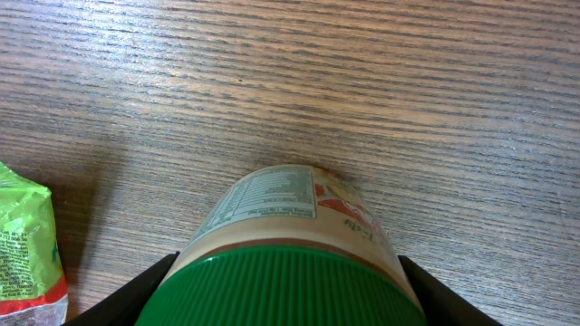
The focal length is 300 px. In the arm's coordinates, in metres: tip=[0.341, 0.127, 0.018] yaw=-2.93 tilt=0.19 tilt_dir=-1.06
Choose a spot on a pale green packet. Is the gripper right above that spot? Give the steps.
Pale green packet: at (31, 267)
Going straight down, the gripper lands at: (291, 227)
Gap right in the image: about -0.103 m
Gap up in the image: about -0.014 m
Image right, in the arm's axes = (cos(yaw), sin(yaw)) = (cos(-2.93), sin(-2.93)) = (-0.978, -0.210)
Image up, in the arm's axes = (-sin(yaw), cos(yaw)) = (0.210, -0.978)
Move = gap right * image right + gap up * image up = -0.103 * (-0.978, -0.210) + (-0.014) * (0.210, -0.978) = (0.098, 0.035) m
Target = tip + move = (0.341, 0.127) + (0.098, 0.035) = (0.439, 0.162) m
Length of the move = sqrt(0.098^2 + 0.035^2) = 0.104 m
Lined up (within 0.02 m)? 0.104 >= 0.02, so no
